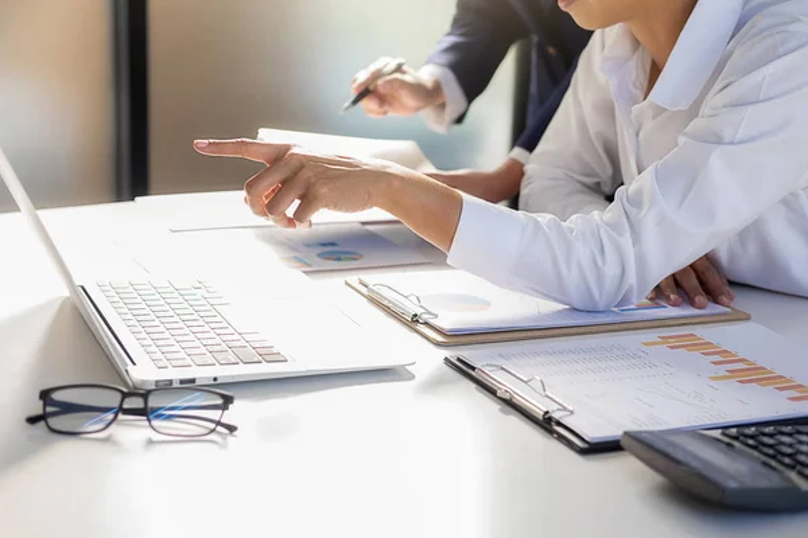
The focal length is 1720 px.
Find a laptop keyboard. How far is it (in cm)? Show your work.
Location: (185, 324)
Edge pixels: (98, 287), (284, 361)
Size in pixels = √((284 − 98)² + (361 − 287)²) = 200 px
Physical size ≈ 15.2 cm
Depth = focal length × physical size ÷ size in pixels = 1720 × 15.2 ÷ 200 = 130.7 cm
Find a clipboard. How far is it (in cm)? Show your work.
Location: (442, 339)
Edge pixels: (345, 283), (749, 319)
Size in pixels = √((749 − 345)² + (319 − 283)²) = 406 px
Physical size ≈ 33.6 cm
Depth = focal length × physical size ÷ size in pixels = 1720 × 33.6 ÷ 406 = 142.3 cm
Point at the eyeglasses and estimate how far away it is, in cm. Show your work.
Location: (155, 409)
Edge pixels: (28, 417), (225, 409)
Size in pixels = √((225 − 28)² + (417 − 409)²) = 197 px
Physical size ≈ 13.4 cm
Depth = focal length × physical size ÷ size in pixels = 1720 × 13.4 ÷ 197 = 117.0 cm
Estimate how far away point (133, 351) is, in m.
1.247
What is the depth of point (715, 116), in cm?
143.6
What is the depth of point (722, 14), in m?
1.498
